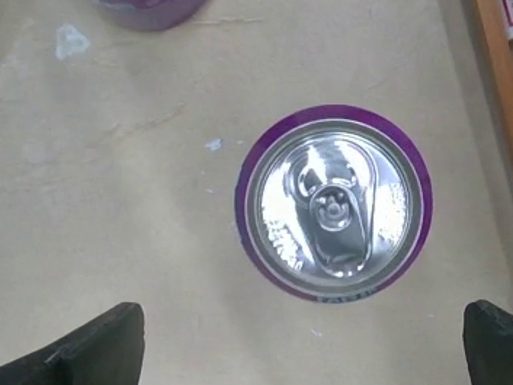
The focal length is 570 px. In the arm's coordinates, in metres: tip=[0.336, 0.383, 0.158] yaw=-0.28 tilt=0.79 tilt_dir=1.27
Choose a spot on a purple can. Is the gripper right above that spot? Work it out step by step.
Purple can: pixel (332, 204)
Spot straight below the gripper: (301, 292)
Error right in the image: about 0.009 m
Error up in the image: about 0.027 m
Image right, in the arm's axes = (cos(yaw), sin(yaw)) = (cos(-0.28), sin(-0.28)) = (0.961, -0.276)
Image up, in the arm's axes = (-sin(yaw), cos(yaw)) = (0.276, 0.961)
Move = error right * image right + error up * image up = 0.009 * (0.961, -0.276) + 0.027 * (0.276, 0.961) = (0.016, 0.023) m
New position = tip + move = (0.336, 0.383) + (0.016, 0.023) = (0.352, 0.406) m
Length of the move = sqrt(0.016^2 + 0.023^2) = 0.028 m
Lined up (within 0.02 m)? 0.028 >= 0.02, so no
